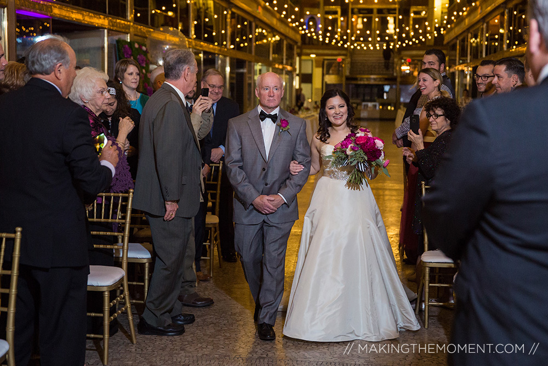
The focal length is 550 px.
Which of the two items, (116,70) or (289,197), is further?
(116,70)

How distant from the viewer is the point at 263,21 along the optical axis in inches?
781

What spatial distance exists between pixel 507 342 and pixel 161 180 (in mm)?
2554

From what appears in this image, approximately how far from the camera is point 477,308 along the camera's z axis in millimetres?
1339

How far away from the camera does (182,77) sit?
3.64m

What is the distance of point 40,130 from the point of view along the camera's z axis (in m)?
2.47

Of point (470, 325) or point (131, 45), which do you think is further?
point (131, 45)

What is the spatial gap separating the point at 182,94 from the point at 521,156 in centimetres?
283

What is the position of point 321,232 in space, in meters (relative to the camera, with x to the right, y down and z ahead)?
(0.33, 0.34, 3.70)

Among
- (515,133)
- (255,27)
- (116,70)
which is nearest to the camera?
(515,133)

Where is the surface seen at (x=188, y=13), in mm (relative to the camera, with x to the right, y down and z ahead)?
(-1943, -3823, 12352)

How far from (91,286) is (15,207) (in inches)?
31.2

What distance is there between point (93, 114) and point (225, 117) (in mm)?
1879

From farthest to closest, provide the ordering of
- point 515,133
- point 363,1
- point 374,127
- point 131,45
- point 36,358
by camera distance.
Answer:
point 363,1, point 374,127, point 131,45, point 36,358, point 515,133

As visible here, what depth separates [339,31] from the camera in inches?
1388

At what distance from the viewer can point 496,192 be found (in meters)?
1.22

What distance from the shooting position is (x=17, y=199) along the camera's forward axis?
2537 millimetres

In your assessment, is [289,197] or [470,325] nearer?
[470,325]

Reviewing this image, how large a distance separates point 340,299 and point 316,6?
3402cm

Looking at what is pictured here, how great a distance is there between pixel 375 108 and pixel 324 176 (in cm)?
3330

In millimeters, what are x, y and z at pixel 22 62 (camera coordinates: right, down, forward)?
(-1935, -928, 4199)

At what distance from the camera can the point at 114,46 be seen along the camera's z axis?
851 cm

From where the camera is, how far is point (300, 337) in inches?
139
